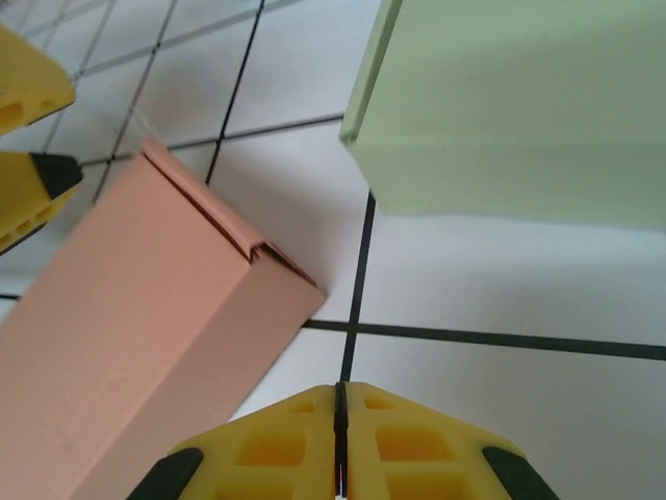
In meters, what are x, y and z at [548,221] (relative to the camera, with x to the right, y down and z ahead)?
(0.072, -0.011, 0.137)

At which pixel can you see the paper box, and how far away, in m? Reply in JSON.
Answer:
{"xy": [136, 314], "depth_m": 0.148}

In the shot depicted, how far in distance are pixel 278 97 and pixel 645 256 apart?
0.182m

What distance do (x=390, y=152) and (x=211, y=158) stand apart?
0.440 ft

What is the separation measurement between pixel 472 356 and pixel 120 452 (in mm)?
120

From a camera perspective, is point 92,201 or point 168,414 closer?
point 168,414

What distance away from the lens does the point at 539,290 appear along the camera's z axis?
0.131 m

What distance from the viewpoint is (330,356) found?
15.4 centimetres

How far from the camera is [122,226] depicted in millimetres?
173

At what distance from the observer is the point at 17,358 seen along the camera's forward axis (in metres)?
0.170

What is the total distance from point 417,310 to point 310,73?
14.5cm

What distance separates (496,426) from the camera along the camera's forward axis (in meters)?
0.122

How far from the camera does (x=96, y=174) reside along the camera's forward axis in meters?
0.282

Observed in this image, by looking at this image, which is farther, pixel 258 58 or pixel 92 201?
pixel 92 201

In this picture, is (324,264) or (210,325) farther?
(324,264)

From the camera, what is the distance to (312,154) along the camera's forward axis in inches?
7.75

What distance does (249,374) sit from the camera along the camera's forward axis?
158 millimetres

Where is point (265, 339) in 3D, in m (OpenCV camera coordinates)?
(-0.025, 0.032, 0.154)
